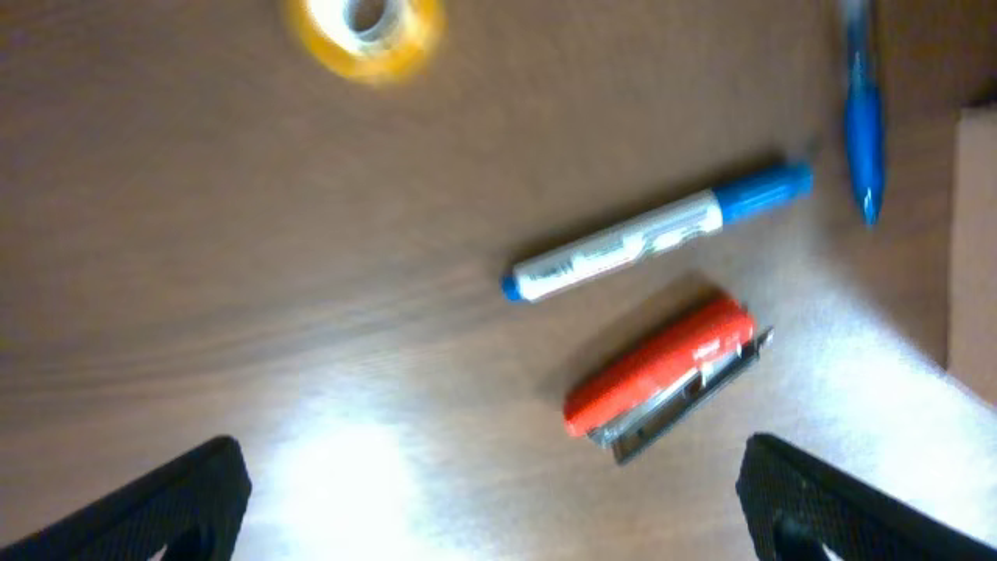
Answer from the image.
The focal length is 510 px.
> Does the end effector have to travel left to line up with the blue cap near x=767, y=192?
No
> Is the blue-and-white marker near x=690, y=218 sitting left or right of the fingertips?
Horizontally, the blue-and-white marker near x=690, y=218 is offset from the gripper to the right.
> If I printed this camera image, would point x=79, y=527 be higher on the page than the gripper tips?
No.
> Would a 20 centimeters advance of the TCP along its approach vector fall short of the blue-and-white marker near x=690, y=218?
No
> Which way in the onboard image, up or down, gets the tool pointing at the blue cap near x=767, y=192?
In the wrist camera frame, the gripper points at the blue cap near x=767, y=192 by going up.
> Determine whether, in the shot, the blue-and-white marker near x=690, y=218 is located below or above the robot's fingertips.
In the shot, the blue-and-white marker near x=690, y=218 is above the robot's fingertips.
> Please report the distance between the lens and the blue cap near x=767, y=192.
From the viewpoint of this photo, the blue cap near x=767, y=192 is 21.5 centimeters away.
